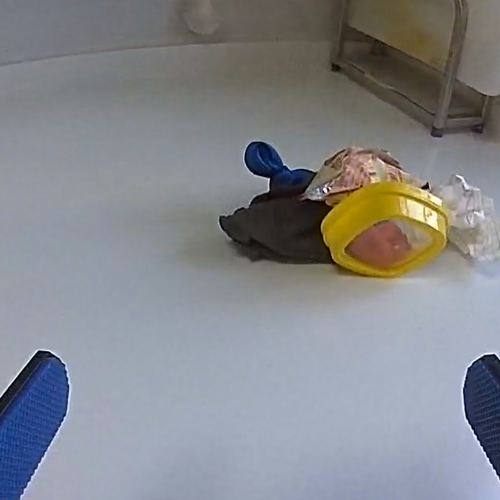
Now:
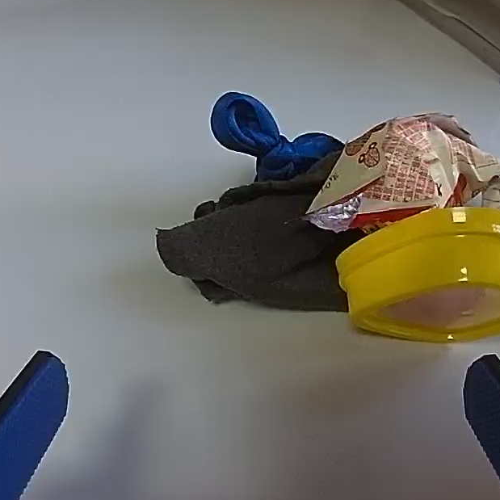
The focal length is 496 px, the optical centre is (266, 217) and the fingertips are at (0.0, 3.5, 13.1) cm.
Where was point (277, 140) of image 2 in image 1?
[282, 168]
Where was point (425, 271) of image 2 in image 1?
[370, 217]
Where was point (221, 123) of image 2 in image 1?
[252, 157]
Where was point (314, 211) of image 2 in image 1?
[308, 192]
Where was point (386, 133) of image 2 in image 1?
[346, 155]
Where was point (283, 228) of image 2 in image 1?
[290, 209]
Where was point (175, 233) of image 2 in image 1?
[230, 217]
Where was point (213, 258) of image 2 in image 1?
[255, 226]
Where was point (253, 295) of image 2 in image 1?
[279, 249]
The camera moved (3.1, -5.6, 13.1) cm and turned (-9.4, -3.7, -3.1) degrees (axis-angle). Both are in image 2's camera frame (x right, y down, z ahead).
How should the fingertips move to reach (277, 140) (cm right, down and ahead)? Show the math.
Same point in image 1: (282, 168)
Lens distortion: small
Corrected for the turn = (282, 168) rotated by (9.4, 3.7, 3.1) degrees = (320, 85)
Disparity in y = 85 - 140 = -55 px
Pixels from centre = 85 - 217 = -132 px
Depth = (focal length · move down - pixels from centre · move ahead) / disparity = (496 · (-5.6) - (-132) · 13.1) / (-55) = (-2777.6 - (-1729.2)) / (-55) = -1048.4 / (-55) = 19.1 cm
Right of the camera = (x - centre x) · depth / focal length = (277 - 266) · 19.1 / 496 = 0.4 cm
Down from the camera = (y - centre y) · depth / focal length = (140 - 217) · 19.1 / 496 = -3.0 cm
Offset = (right, down, depth) - fingertips = (0.4, -3.0, 19.1) - (0.0, 3.5, 13.1) = (0.4, -6.5, 6.0) cm
Would closing now pinch that exact spot? no
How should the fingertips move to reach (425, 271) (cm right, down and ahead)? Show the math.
Same point in image 1: (370, 217)
Lens distortion: small
Corrected for the turn = (370, 217) rotated by (9.4, 3.7, 3.1) degrees = (408, 141)
Disparity in y = 141 - 271 = -130 px
Pixels from centre = 141 - 217 = -76 px
Depth = (focal length · move down - pixels from centre · move ahead) / disparity = (496 · (-5.6) - (-76) · 13.1) / (-130) = (-2777.6 - (-995.6)) / (-130) = -1782 / (-130) = 13.7 cm
Right of the camera ≈ 4.6 cm
Down from the camera ≈ 1.5 cm
Offset = (right, down, depth) - fingertips = (4.6, 1.5, 13.7) - (0.0, 3.5, 13.1) = (4.6, -2.0, 0.6) cm
Would closing now pinch that exact spot? maybe
